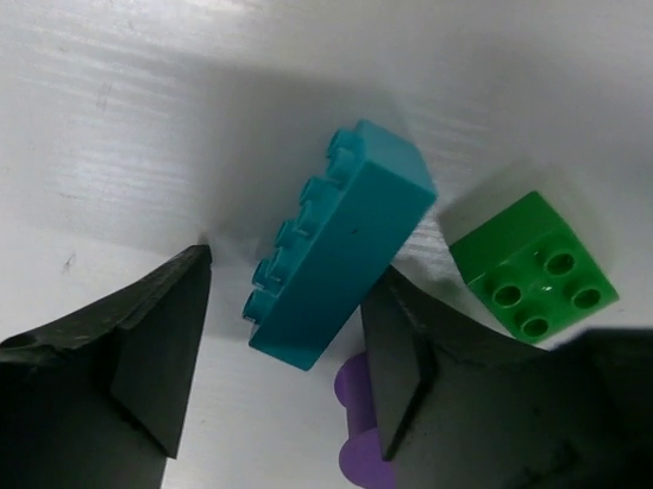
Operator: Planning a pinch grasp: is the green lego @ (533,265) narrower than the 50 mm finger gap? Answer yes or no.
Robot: Yes.
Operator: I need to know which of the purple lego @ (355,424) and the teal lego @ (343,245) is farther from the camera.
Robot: The purple lego.
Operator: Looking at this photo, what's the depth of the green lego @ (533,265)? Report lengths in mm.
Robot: Roughly 128 mm.
